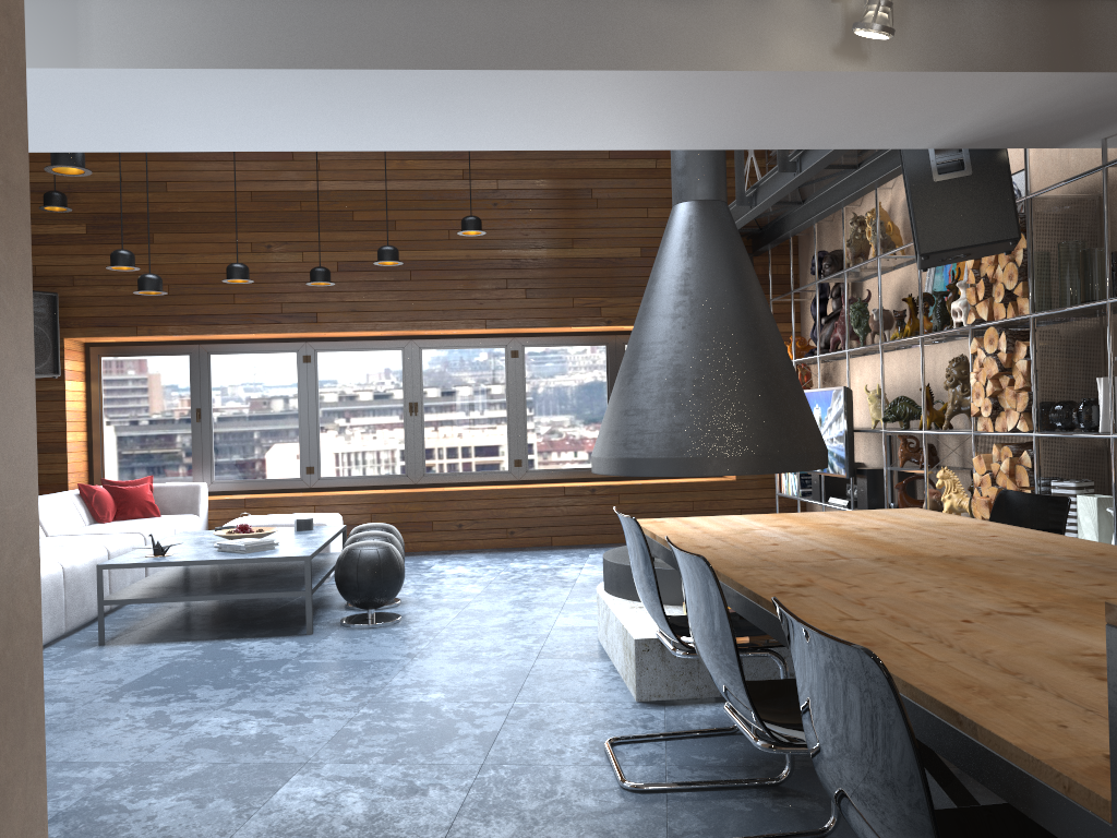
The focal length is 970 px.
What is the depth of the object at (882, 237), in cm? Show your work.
Endpoints: (874, 210), (874, 257)
Actual span: about 31.1 cm
Span in the image = 257 - 210 = 47 px
Depth = focal length * actual span / span in the image = 970 * 31.1 / 47 = 641.9 cm
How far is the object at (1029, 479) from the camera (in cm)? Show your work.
Endpoints: (1014, 469), (1093, 486)
Actual span: about 39.5 cm
Span in the image = sqrt((1093 - 1014)^2 + (486 - 469)^2) = 81 px
Depth = focal length * actual span / span in the image = 970 * 39.5 / 81 = 473.0 cm
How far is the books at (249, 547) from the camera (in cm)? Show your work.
Endpoints: (216, 548), (277, 545)
Actual span: about 35.7 cm
Span in the image = sqrt((277 - 216)^2 + (548 - 545)^2) = 61 px
Depth = focal length * actual span / span in the image = 970 * 35.7 / 61 = 567.7 cm
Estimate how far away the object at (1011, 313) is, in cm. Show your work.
Endpoints: (993, 319), (1032, 312)
Actual span: about 20.1 cm
Span in the image = sqrt((1032 - 993)^2 + (319 - 312)^2) = 40 px
Depth = focal length * actual span / span in the image = 970 * 20.1 / 40 = 487.4 cm
